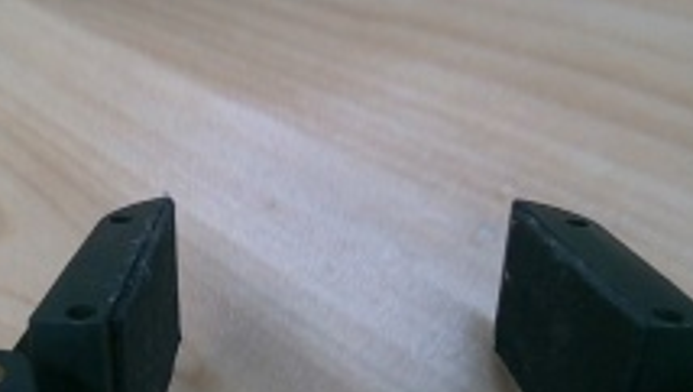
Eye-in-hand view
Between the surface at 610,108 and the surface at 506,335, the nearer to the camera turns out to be the surface at 506,335.
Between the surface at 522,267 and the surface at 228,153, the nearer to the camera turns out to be the surface at 522,267.
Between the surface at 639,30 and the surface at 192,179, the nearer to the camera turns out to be the surface at 192,179.
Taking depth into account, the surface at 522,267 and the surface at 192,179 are 7 centimetres apart.
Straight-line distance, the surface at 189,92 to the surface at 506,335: 8 centimetres.
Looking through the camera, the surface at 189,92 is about 14 centimetres away.
